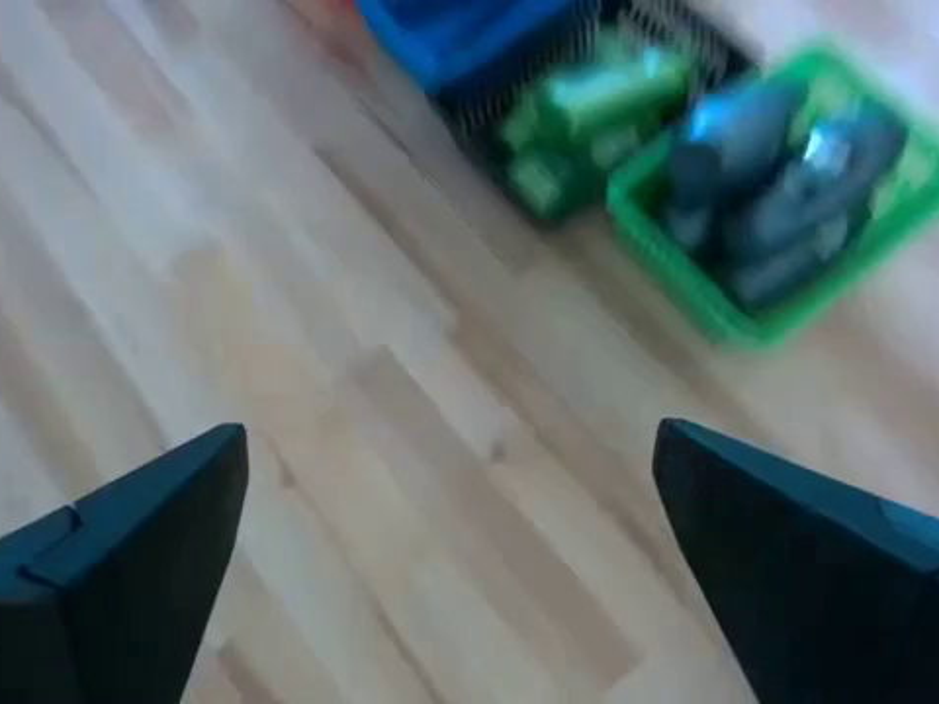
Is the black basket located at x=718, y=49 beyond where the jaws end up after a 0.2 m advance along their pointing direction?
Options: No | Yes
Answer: Yes
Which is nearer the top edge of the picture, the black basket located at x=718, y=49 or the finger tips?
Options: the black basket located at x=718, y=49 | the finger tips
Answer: the black basket located at x=718, y=49
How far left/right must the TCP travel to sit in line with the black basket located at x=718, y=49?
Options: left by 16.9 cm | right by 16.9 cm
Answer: right by 16.9 cm
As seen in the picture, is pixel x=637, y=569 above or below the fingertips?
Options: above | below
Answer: below
